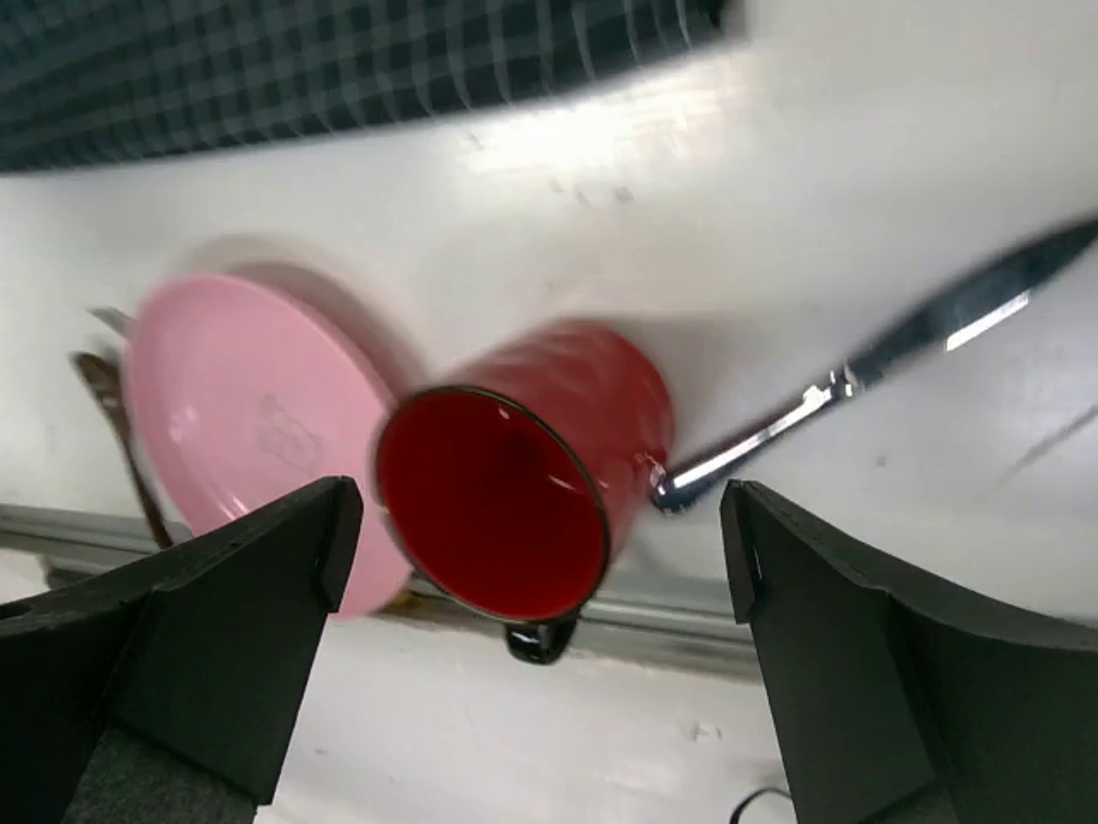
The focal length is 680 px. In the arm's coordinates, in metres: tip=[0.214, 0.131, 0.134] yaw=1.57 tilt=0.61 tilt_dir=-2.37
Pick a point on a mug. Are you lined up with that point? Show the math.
Mug: at (517, 481)
Going straight down, the gripper lands at: (698, 327)
Error right in the image ≈ -0.065 m
Error up in the image ≈ -0.069 m
Image right, in the arm's axes = (cos(yaw), sin(yaw)) = (cos(1.57), sin(1.57)) = (0.001, 1.000)
Image up, in the arm's axes = (-sin(yaw), cos(yaw)) = (-1.000, 0.001)
Move = error right · image right + error up · image up = -0.065 · (0.001, 1.000) + (-0.069) · (-1.000, 0.001) = (0.069, -0.065) m
New position = tip + move = (0.214, 0.131) + (0.069, -0.065) = (0.283, 0.066) m
Distance to move = √(0.069² + (-0.065)²) = 0.095 m
Lined up (within 0.02 m)? 0.095 ≥ 0.02, so no
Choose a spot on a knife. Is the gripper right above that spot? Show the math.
Knife: at (874, 361)
Going straight down, the gripper lands at: (698, 327)
Error right in the image ≈ 0.061 m
Error up in the image ≈ -0.002 m
Image right, in the arm's axes = (cos(yaw), sin(yaw)) = (cos(1.57), sin(1.57)) = (0.001, 1.000)
Image up, in the arm's axes = (-sin(yaw), cos(yaw)) = (-1.000, 0.001)
Move = error right · image right + error up · image up = 0.061 · (0.001, 1.000) + (-0.002) · (-1.000, 0.001) = (0.002, 0.061) m
New position = tip + move = (0.214, 0.131) + (0.002, 0.061) = (0.216, 0.192) m
Distance to move = √(0.002² + 0.061²) = 0.061 m
Lined up (within 0.02 m)? 0.061 ≥ 0.02, so no
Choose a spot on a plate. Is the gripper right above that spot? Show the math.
Plate: at (242, 412)
Going straight down, the gripper lands at: (698, 327)
Error right in the image ≈ -0.255 m
Error up in the image ≈ -0.085 m
Image right, in the arm's axes = (cos(yaw), sin(yaw)) = (cos(1.57), sin(1.57)) = (0.001, 1.000)
Image up, in the arm's axes = (-sin(yaw), cos(yaw)) = (-1.000, 0.001)
Move = error right · image right + error up · image up = -0.255 · (0.001, 1.000) + (-0.085) · (-1.000, 0.001) = (0.085, -0.255) m
New position = tip + move = (0.214, 0.131) + (0.085, -0.255) = (0.299, -0.124) m
Distance to move = √(0.085² + (-0.255)²) = 0.269 m
Lined up (within 0.02 m)? 0.269 ≥ 0.02, so no
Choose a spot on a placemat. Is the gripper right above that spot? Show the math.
Placemat: at (343, 69)
Going straight down, the gripper lands at: (698, 327)
Error right in the image ≈ -0.145 m
Error up in the image ≈ 0.088 m
Image right, in the arm's axes = (cos(yaw), sin(yaw)) = (cos(1.57), sin(1.57)) = (0.001, 1.000)
Image up, in the arm's axes = (-sin(yaw), cos(yaw)) = (-1.000, 0.001)
Move = error right · image right + error up · image up = -0.145 · (0.001, 1.000) + 0.088 · (-1.000, 0.001) = (-0.088, -0.145) m
New position = tip + move = (0.214, 0.131) + (-0.088, -0.145) = (0.126, -0.014) m
Distance to move = √((-0.088)² + (-0.145)²) = 0.170 m
Lined up (within 0.02 m)? 0.170 ≥ 0.02, so no
